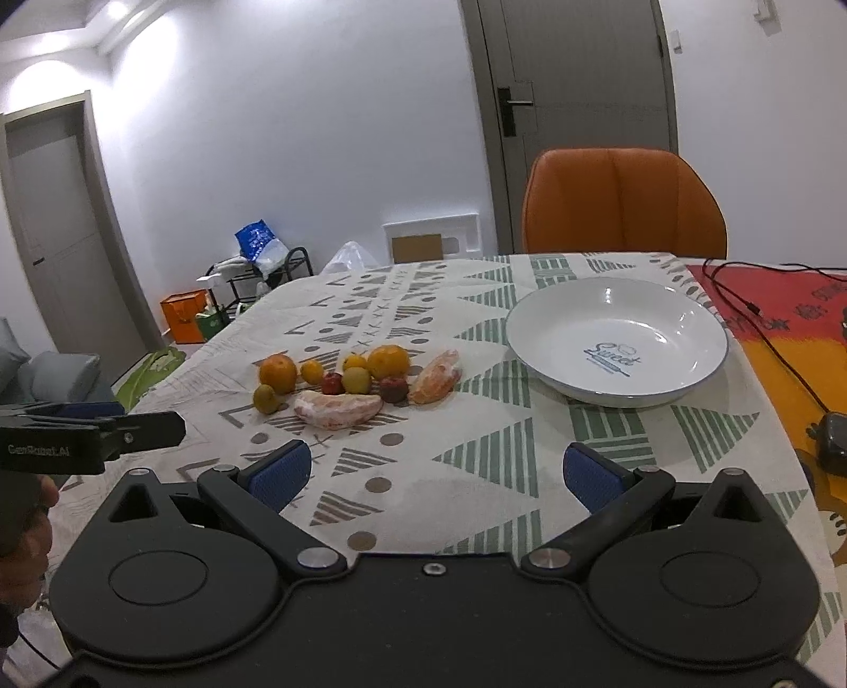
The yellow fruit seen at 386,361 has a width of 3.8 cm.
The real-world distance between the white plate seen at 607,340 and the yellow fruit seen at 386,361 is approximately 21.2 cm.
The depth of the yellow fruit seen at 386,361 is 35.5 cm.
